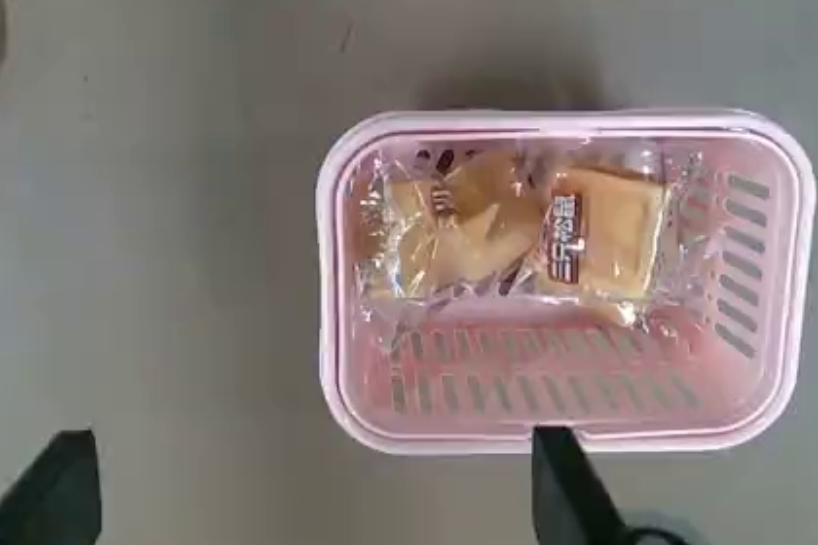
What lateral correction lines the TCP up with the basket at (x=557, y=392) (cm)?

13.4 centimetres right.

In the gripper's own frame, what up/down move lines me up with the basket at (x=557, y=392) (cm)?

12.8 centimetres down.

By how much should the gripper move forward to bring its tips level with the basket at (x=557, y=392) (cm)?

31.9 centimetres.

